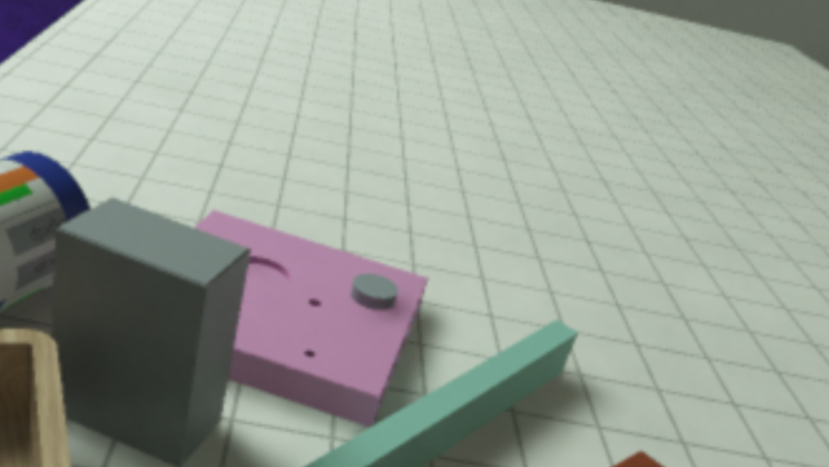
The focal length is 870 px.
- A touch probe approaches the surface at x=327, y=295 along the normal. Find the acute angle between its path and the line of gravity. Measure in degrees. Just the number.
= 1
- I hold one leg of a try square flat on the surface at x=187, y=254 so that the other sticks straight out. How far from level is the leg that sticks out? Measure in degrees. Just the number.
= 90
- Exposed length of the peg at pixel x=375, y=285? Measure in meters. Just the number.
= 0.007
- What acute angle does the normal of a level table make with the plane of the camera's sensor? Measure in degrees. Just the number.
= 25
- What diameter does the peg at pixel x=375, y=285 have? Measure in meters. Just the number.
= 0.021
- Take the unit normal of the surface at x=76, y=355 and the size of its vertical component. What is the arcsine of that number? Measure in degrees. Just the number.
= 0
